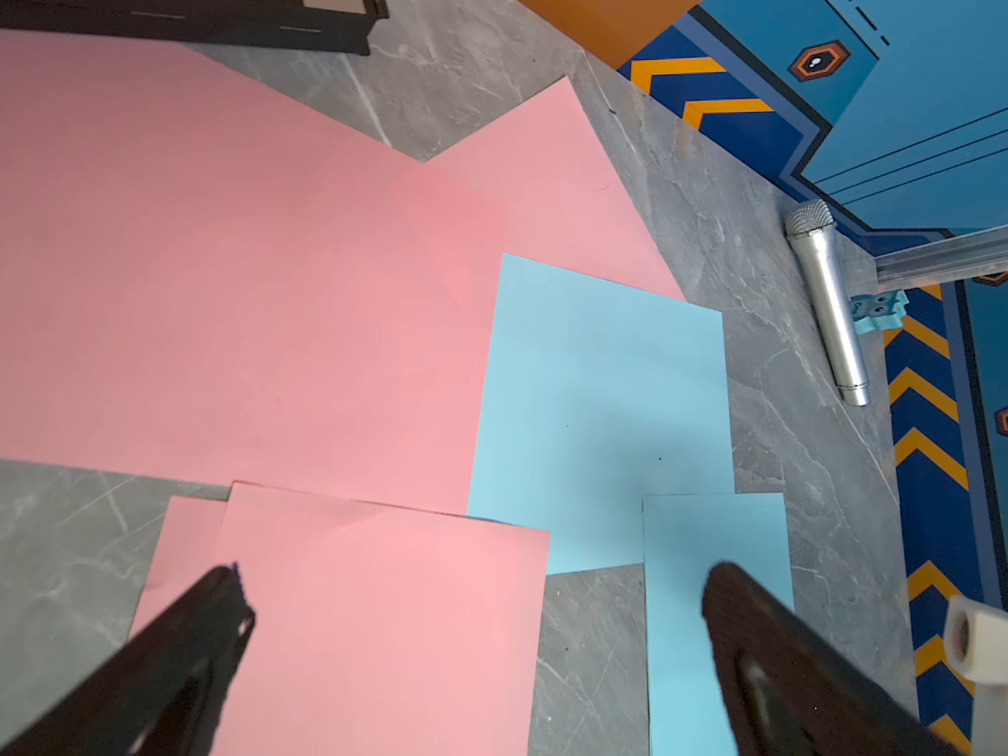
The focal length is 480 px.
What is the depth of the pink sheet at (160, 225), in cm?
23.7
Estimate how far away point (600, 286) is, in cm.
40.7
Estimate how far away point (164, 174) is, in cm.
25.2
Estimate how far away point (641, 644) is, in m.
0.366
